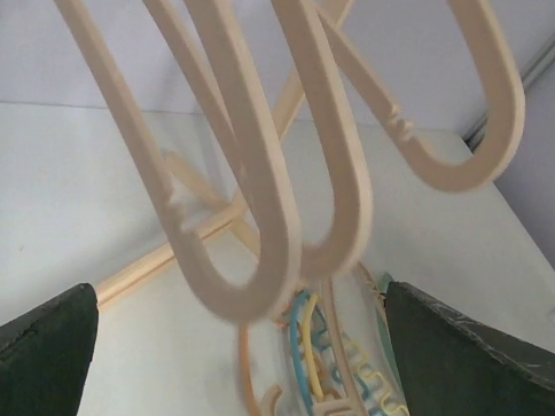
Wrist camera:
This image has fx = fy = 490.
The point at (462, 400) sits 10cm from the camera.
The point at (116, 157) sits 69cm from the camera.
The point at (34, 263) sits 55cm from the camera.
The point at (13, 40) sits 62cm from the camera.
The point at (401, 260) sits 77cm from the camera.
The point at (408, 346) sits 13cm from the camera.
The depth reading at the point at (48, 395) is 11cm.
